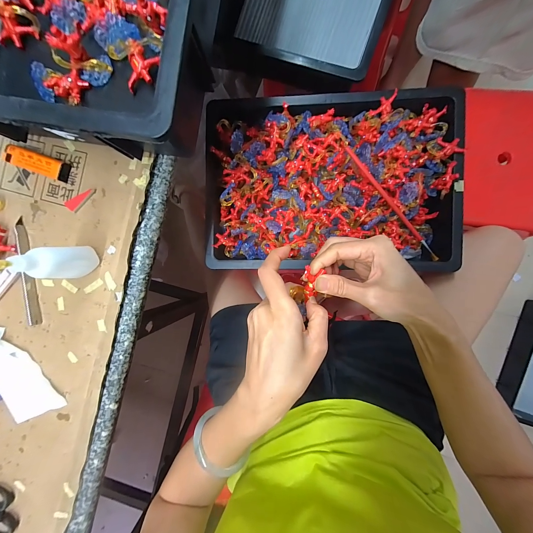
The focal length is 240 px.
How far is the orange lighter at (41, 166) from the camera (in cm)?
28.9
